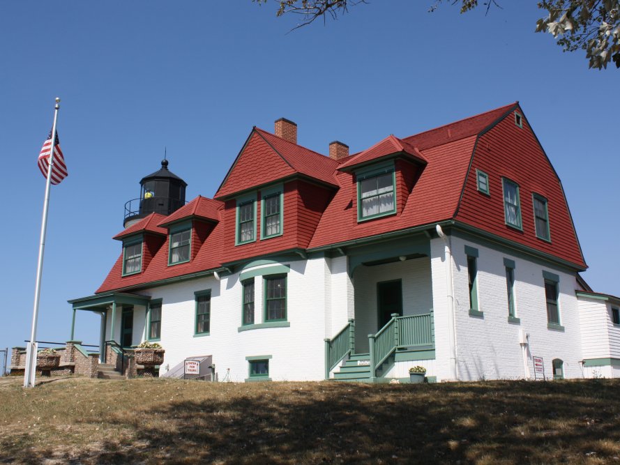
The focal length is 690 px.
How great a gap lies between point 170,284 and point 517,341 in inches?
566

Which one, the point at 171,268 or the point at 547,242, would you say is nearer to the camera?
the point at 547,242

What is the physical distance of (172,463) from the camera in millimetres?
10993

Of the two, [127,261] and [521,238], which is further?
[127,261]

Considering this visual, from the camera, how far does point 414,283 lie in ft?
72.7

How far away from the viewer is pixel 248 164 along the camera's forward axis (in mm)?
25127

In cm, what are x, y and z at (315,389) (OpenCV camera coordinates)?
(14, 387, 1711)

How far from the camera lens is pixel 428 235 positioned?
64.5 feet

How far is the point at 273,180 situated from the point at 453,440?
14.0 metres

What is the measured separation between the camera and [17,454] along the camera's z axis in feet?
39.4

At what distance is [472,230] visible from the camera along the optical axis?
65.3 feet

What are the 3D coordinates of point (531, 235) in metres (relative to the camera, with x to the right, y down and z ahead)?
(7.45, 0.12, 23.35)

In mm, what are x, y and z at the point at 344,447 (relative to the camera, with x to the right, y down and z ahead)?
(562, 3458, 11176)

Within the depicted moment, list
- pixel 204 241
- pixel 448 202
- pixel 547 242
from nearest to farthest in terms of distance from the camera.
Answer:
1. pixel 448 202
2. pixel 547 242
3. pixel 204 241

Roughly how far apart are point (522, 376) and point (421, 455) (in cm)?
1183

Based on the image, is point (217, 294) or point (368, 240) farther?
point (217, 294)

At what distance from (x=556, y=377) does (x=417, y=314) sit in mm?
5369

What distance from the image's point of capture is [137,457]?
1150cm

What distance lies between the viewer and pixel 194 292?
90.6 ft

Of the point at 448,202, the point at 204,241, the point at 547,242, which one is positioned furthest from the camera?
the point at 204,241

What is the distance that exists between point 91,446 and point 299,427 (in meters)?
3.70

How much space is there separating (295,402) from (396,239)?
23.4ft

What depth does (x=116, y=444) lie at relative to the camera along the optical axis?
1237cm
